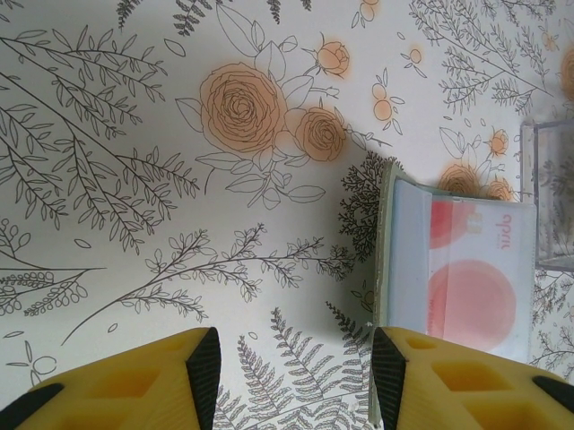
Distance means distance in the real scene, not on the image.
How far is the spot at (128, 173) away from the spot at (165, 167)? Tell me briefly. Somewhere around 1.4 centimeters.
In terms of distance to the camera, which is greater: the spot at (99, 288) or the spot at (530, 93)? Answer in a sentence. I think the spot at (530, 93).
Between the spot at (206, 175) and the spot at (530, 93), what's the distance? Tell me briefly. Looks like 24.9 centimeters.
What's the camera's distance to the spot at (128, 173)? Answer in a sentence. Its depth is about 13.3 centimeters.
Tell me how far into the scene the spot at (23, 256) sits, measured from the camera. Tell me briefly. Close to 11.9 centimeters.
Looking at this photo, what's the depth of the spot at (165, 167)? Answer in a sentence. It's 13.9 centimeters away.
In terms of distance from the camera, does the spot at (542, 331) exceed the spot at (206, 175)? yes
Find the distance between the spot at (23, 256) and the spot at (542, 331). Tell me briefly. Roughly 33.1 centimeters.
